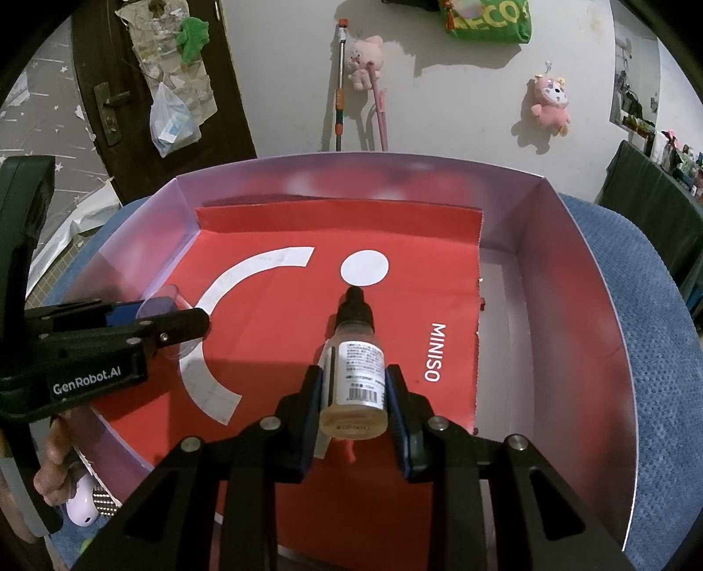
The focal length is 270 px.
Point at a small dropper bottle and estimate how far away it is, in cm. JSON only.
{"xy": [352, 413], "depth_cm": 9.3}
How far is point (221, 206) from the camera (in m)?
0.219
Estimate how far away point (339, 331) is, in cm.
12.8
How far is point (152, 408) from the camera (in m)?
0.128
